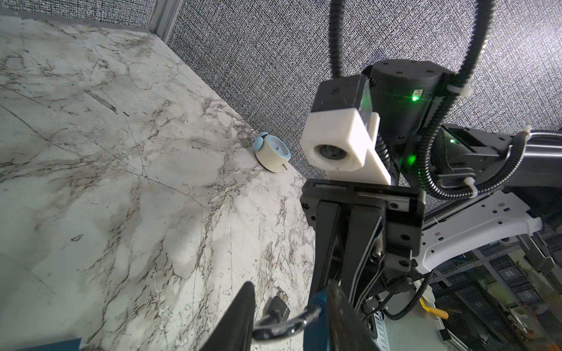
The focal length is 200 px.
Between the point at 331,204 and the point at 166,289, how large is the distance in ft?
0.671

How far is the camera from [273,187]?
47.7 centimetres

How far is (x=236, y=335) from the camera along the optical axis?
0.062 meters

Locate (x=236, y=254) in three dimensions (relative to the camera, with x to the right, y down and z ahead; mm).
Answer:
(-82, 108, 303)

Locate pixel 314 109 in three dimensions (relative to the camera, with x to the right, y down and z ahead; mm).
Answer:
(15, -39, 118)

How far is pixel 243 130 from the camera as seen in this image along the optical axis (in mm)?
534

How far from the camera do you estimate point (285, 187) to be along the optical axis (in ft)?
1.695

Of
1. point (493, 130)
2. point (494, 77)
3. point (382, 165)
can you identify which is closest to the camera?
point (382, 165)

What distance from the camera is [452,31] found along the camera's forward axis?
0.471m

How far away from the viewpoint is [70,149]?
0.758 ft

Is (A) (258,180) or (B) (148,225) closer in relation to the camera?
(B) (148,225)

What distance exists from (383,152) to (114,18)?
0.631 m

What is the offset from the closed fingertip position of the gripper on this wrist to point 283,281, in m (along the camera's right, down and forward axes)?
(-0.009, 0.112, 0.243)

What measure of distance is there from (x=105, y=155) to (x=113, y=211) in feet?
0.254

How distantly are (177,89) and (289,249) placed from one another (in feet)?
1.327

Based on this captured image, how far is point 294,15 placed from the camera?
50.0 centimetres

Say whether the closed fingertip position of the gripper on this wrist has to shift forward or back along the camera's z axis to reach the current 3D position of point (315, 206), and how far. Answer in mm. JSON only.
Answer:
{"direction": "forward", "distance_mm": 79}

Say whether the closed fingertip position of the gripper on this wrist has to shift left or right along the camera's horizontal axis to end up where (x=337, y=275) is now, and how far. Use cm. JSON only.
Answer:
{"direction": "right", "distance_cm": 3.8}

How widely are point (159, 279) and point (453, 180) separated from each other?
0.336 metres

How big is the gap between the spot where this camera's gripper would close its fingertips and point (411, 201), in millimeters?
114

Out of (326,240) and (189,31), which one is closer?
(326,240)

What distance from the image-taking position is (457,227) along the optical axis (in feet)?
1.192

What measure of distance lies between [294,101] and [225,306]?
20.47 inches

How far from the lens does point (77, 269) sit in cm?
18.1

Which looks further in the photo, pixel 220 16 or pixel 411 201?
pixel 220 16

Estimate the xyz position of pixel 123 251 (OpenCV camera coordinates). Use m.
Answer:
(-0.178, 0.072, 0.211)

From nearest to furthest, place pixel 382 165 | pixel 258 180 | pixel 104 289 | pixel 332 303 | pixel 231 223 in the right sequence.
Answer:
pixel 332 303 → pixel 382 165 → pixel 104 289 → pixel 231 223 → pixel 258 180
